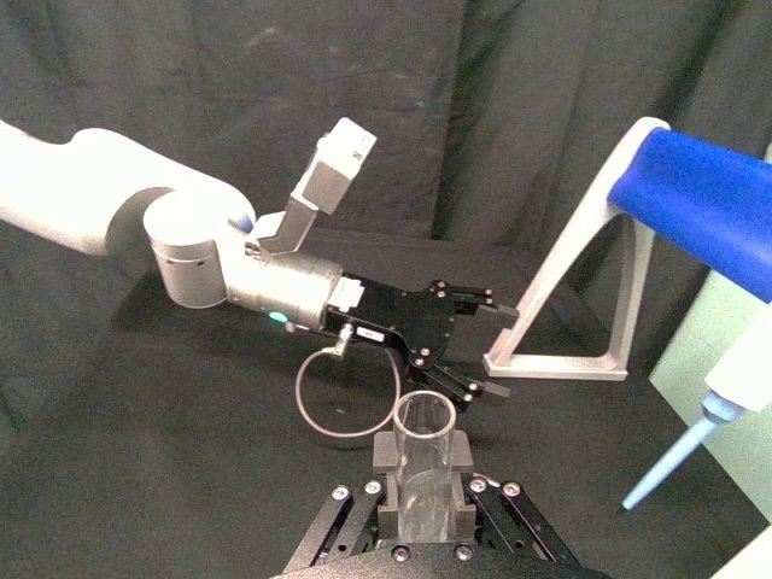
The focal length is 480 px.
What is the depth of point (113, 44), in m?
0.682
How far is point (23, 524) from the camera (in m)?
0.310
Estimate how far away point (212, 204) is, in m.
0.376
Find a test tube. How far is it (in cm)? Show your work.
Position in the image: (425, 415)
Opposite edges: (397, 466), (451, 466)
Span in the image = 451 - 397 = 54 px
True span ≈ 1.9 cm
Depth = focal length * true span / span in the image = 480 * 1.9 / 54 = 16.9 cm
